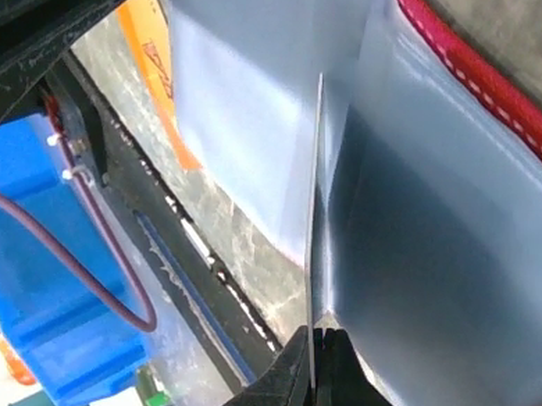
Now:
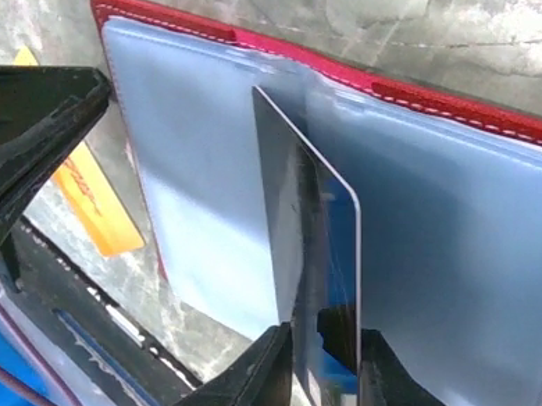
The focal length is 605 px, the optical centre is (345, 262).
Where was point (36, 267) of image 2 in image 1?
[122, 165]
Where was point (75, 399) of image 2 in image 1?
[148, 301]
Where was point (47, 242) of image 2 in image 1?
[133, 142]
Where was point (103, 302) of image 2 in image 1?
[179, 215]
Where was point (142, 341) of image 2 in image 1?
[211, 263]
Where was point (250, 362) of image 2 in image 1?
[292, 361]
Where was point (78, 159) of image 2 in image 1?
[163, 53]
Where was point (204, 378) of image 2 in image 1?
[267, 320]
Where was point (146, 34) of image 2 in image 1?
out of view
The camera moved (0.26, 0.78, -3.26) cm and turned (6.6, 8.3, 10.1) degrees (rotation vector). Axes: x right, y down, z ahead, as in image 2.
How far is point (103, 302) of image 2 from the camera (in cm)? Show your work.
Match in image 1: (179, 215)
Lens distortion: small
Without the rotation = (179, 215) rotated by (-6.6, -8.3, -10.1) degrees = (81, 323)
Parallax in x = 81 - 103 = -22 px
Pixels from centre = 81 - 345 = -264 px
Depth = (focal length × move right - pixels from centre × move ahead) / parallax = (605 × 0.26 - (-264) × (-3.26)) / (-22) = (157.3 - 860.64) / (-22) = -703.34 / (-22) = 32.0 cm
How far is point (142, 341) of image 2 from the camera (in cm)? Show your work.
Match in image 1: (211, 263)
Lens distortion: small
Without the rotation = (211, 263) rotated by (-6.6, -8.3, -10.1) degrees = (123, 367)
Parallax in y = 367 - 341 = 26 px
Pixels from centre = 367 - 262 = 105 px
Depth = (focal length × move down - pixels from centre × move ahead) / parallax = (605 × 0.78 - 105 × (-3.26)) / 26 = (471.9 - (-342.3)) / 26 = 814.2 / 26 = 31.3 cm
